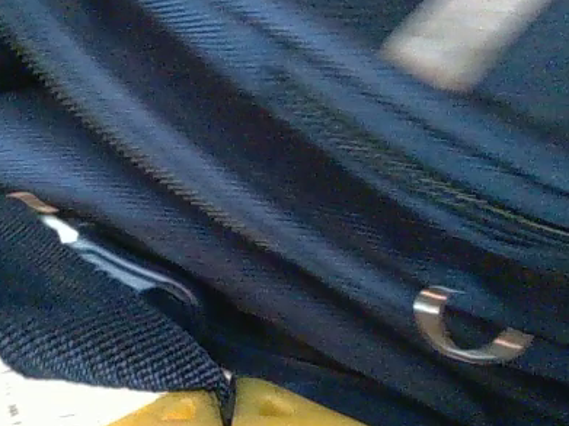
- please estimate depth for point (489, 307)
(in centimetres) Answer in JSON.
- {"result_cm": 8.6}
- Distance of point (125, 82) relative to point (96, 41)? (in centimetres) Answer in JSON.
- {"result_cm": 0.8}
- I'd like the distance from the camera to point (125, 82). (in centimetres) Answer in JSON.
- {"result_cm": 8.5}
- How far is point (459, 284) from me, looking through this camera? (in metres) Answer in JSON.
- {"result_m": 0.087}
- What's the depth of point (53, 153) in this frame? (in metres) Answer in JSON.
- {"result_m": 0.101}
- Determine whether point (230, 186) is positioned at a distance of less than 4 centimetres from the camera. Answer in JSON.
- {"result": false}
